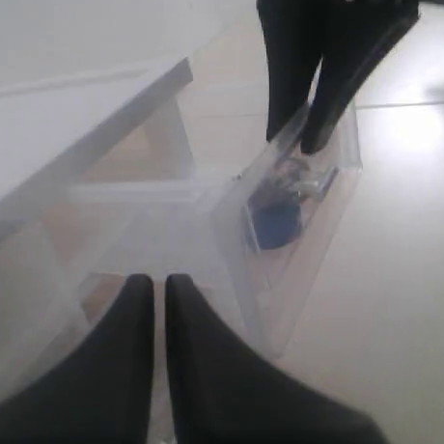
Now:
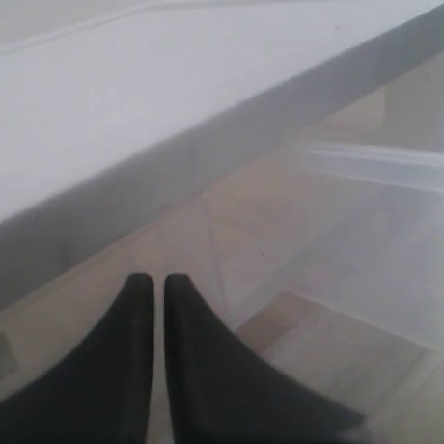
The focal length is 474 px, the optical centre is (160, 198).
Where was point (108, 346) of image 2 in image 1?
on the gripper
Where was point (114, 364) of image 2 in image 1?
on the gripper
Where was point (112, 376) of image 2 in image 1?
on the gripper
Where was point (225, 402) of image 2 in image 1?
on the gripper
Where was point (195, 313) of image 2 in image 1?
on the gripper
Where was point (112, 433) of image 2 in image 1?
on the gripper
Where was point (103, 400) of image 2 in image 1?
on the gripper
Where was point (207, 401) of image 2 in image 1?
on the gripper
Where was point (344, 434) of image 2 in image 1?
on the gripper
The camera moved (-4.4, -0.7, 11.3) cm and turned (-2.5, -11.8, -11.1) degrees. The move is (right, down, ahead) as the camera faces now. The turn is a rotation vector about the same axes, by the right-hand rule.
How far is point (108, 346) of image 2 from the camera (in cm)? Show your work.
Same point in image 1: it moves with the camera, so can't triangulate
Depth ≈ 8.0 cm
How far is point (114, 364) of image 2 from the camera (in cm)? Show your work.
Same point in image 1: it moves with the camera, so can't triangulate
Depth ≈ 7.4 cm
